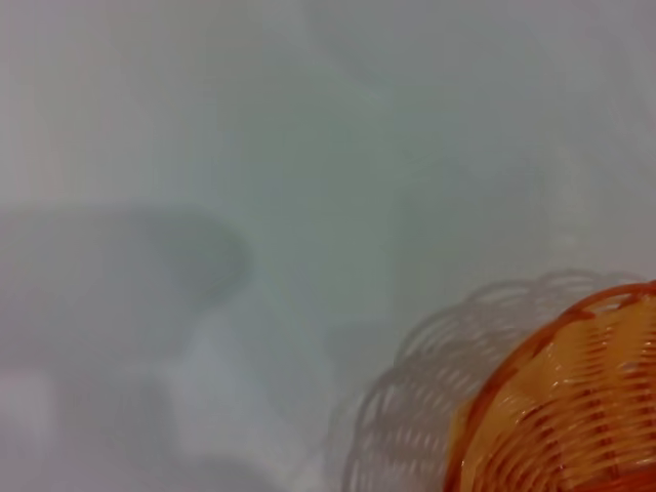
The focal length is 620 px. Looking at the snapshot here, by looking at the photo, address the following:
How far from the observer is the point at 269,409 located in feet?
0.694

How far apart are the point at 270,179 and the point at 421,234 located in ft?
0.202

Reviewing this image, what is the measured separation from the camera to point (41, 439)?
0.633 ft

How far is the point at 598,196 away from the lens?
262 mm

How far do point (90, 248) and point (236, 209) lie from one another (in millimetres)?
51

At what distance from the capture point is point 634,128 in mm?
274

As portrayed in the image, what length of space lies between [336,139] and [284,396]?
9.9 cm

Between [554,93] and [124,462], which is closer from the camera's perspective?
[124,462]

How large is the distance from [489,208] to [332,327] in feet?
0.267

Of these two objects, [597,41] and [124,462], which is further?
[597,41]

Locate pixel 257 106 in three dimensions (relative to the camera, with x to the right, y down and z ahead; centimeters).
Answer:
(-2.4, -5.4, 23.9)

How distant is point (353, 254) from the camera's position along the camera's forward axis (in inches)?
9.12

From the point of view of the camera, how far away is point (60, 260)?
0.209 metres

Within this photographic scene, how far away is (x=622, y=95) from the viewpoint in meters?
0.276

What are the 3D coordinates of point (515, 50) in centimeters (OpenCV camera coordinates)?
(8.3, -8.5, 26.9)

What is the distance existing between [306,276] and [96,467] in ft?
0.301

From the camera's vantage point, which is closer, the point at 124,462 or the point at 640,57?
the point at 124,462

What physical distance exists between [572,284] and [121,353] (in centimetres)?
17.2

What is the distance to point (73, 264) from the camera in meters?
0.210

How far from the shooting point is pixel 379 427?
218 mm

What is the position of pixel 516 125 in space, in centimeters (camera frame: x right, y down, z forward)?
(8.1, -5.1, 26.1)
